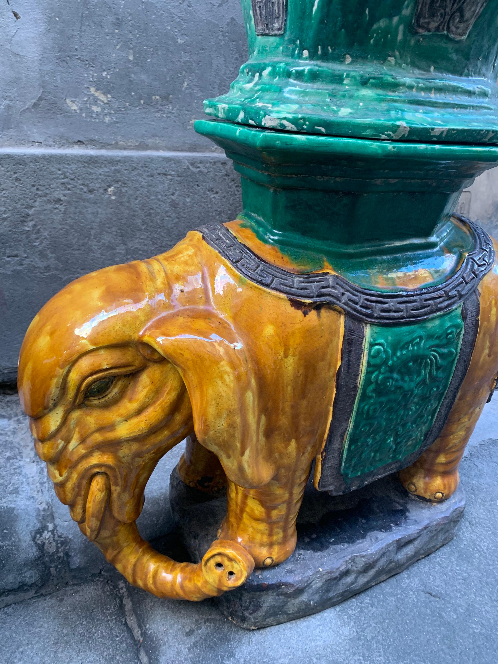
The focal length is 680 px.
Prompt: What depth would a depth sensor at the camera report for the ceramic base slab? Measure in inches. Return JSON.
Response: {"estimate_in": 29.7}

Prompt: Measure the straight-line distance from the ceramic base slab at pixel 325,546 to the spot at 152,241. Measure in inches. Return JSON.
Response: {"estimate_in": 22.3}

Prompt: For this image, determine the depth of the spot at 285,544. Measure in inches. Return JSON.
Response: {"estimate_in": 28.3}

Prompt: The spot at 159,271 — depth? Measure in inches. Return JSON.
Response: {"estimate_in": 24.6}

